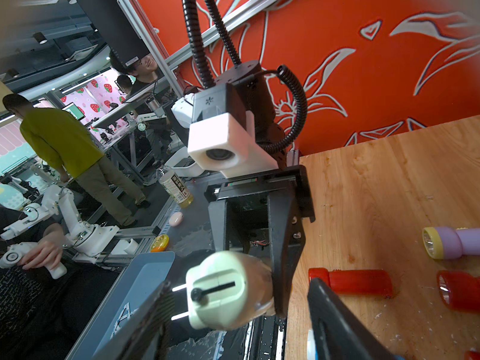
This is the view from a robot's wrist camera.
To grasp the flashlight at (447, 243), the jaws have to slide right.
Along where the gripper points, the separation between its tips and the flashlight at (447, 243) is 167 millimetres.
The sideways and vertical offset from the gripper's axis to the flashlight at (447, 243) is 309 millimetres right and 131 millimetres down.
